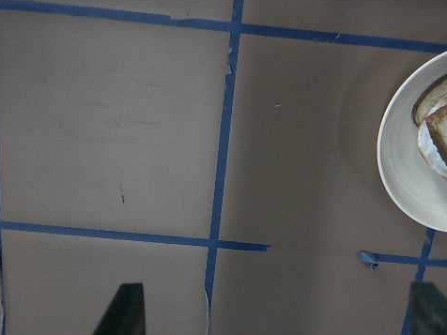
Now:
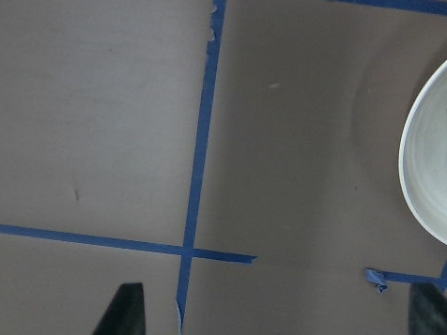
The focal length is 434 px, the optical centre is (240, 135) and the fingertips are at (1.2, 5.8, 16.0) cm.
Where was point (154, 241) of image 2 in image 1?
[186, 235]
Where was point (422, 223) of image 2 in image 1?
[402, 209]
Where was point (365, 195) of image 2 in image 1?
[355, 189]
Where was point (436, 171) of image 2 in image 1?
[407, 166]
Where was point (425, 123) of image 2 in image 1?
[396, 129]
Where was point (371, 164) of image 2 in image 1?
[357, 164]
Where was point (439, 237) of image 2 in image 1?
[417, 219]
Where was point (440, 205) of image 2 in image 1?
[414, 194]
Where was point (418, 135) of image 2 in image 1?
[391, 139]
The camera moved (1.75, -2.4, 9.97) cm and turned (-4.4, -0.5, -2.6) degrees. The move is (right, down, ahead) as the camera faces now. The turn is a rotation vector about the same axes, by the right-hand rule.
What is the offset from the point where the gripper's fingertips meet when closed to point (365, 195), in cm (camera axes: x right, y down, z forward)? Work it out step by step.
Same point in image 1: (355, 189)
Lens distortion: small
Without the rotation = (355, 189) rotated by (4.4, 0.5, 2.6) degrees = (356, 161)
Disparity in y = 161 - 195 = -34 px
Pixels from centre = 161 - 135 = 26 px
Depth = (focal length * move down - pixels from centre * move ahead) / disparity = (434 * (-2.4) - 26 * 9.97) / (-34) = (-1041.6 - 259.22) / (-34) = -1300.82 / (-34) = 38.3 cm
Right of the camera = (x - centre x) * depth / focal length = (365 - 240) * 38.3 / 434 = 11.0 cm
Down from the camera = (y - centre y) * depth / focal length = (195 - 135) * 38.3 / 434 = 5.3 cm
From the fingertips = (right, down, depth) - fingertips = (11.0, 5.3, 38.3) - (1.2, 5.8, 16.0) = (9.8, -0.5, 22.3) cm
Is that point where the fingertips would close? no
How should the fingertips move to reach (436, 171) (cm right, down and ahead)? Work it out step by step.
Same point in image 1: (407, 166)
Lens distortion: small
Without the rotation = (407, 166) rotated by (4.4, 0.5, 2.6) degrees = (410, 140)
Disparity in y = 140 - 171 = -31 px
Pixels from centre = 140 - 135 = 5 px
Depth = (focal length * move down - pixels from centre * move ahead) / disparity = (434 * (-2.4) - 5 * 9.97) / (-31) = (-1041.6 - 49.85) / (-31) = -1091.45 / (-31) = 35.2 cm
Right of the camera = (x - centre x) * depth / focal length = (436 - 240) * 35.2 / 434 = 15.9 cm
Down from the camera = (y - centre y) * depth / focal length = (171 - 135) * 35.2 / 434 = 2.9 cm
From the fingertips = (right, down, depth) - fingertips = (15.9, 2.9, 35.2) - (1.2, 5.8, 16.0) = (14.7, -2.9, 19.2) cm
Is that point where the fingertips would close? no
